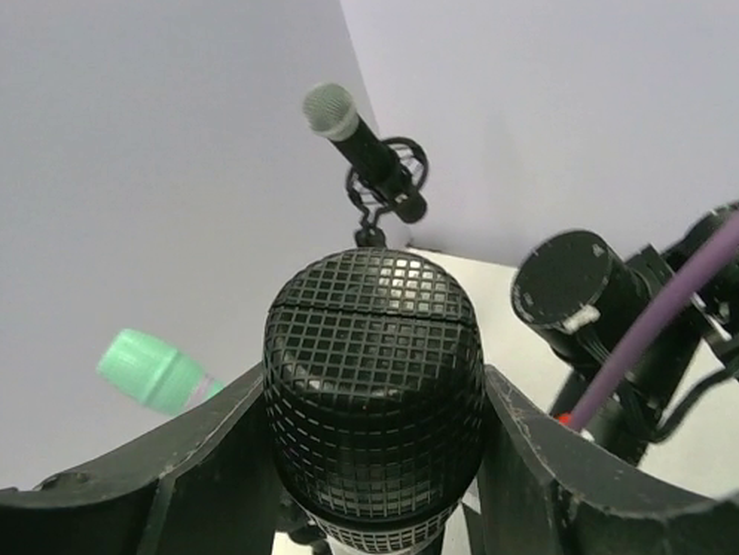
(1) Can you see whether point (293, 438) or point (149, 384) is farther from the camera?
Solution: Point (149, 384)
(2) Let me check the distance from the black microphone at pixel (372, 375) to point (652, 21). Use cm.
Solution: 73.4 cm
(3) Say the depth of the black microphone at pixel (372, 375). Use cm.
Solution: 9.6 cm
(4) Depth order question: does point (403, 206) come after point (246, 209) going away from the camera?
Solution: No
(5) Is point (652, 21) more remote from the camera than point (650, 191)?
Solution: No
(6) Measure how far point (149, 384) and point (269, 146) are from each other. Use cm.
Solution: 48.9 cm
